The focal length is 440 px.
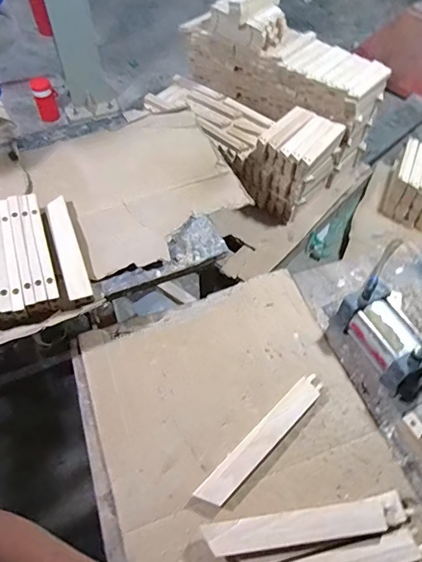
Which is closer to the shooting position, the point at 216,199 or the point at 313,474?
the point at 313,474

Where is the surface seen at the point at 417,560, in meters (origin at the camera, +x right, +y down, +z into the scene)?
(0.318, 0.430, 0.675)

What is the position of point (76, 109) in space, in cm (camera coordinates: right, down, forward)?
(-79.2, -101.0, 257.9)

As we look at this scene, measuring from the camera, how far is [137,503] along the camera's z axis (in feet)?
2.42

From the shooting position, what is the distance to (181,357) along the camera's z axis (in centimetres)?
87.9

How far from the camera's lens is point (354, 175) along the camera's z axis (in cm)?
213.2

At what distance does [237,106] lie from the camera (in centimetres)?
204.9

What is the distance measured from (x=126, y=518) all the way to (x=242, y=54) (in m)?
1.84

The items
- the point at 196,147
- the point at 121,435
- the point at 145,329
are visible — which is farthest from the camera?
the point at 196,147

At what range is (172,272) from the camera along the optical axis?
910 mm

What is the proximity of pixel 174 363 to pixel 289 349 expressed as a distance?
0.24 metres

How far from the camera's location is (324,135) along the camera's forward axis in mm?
1724

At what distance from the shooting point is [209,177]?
3.499 ft

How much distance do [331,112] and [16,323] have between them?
1.51m

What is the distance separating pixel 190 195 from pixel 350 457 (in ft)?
2.11

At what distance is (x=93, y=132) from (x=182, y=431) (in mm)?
814

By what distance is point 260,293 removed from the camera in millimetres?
970

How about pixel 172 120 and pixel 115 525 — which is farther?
pixel 172 120

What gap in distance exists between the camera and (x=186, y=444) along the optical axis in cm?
78.7

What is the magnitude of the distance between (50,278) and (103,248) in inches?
5.18

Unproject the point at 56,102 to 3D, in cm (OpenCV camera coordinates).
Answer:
(-88.9, -102.3, 251.7)

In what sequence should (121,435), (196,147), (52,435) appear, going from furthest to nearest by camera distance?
(52,435), (196,147), (121,435)
